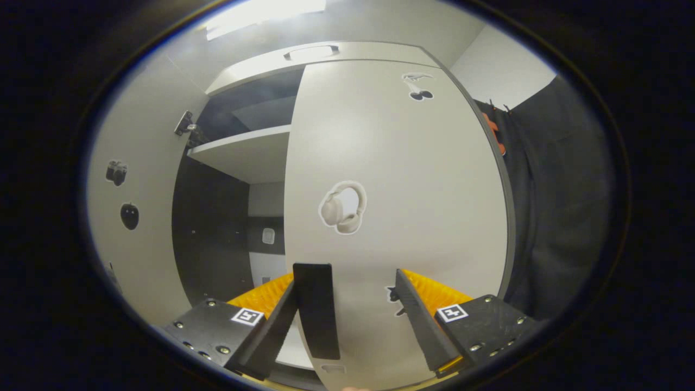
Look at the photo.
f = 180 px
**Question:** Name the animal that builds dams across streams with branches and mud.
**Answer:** A beaver

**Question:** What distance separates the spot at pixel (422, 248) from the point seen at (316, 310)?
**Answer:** In the real scene, the spot at pixel (422, 248) and the point seen at (316, 310) are separated by 116 millimeters, point to point.

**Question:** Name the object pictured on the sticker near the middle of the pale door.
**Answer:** Headphones

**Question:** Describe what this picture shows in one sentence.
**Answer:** A fisheye view shows a two-fingered gripper with black and orange fingers in front of a pale cabinet with stickers on its door and shelves visible in its open left side.

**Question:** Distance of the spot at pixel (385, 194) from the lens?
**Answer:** The spot at pixel (385, 194) sits 161 millimeters from the camera.

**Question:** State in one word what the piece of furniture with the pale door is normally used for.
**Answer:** Storage

